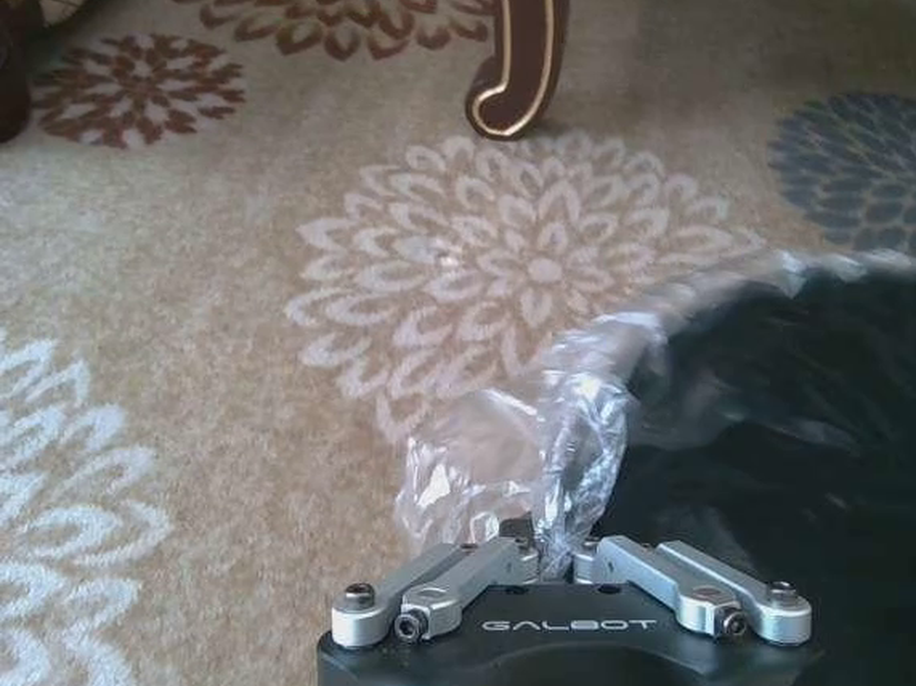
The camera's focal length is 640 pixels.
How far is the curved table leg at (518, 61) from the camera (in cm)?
64.0
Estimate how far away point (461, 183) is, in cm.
65.3
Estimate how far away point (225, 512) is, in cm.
43.7
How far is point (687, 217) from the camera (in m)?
0.65
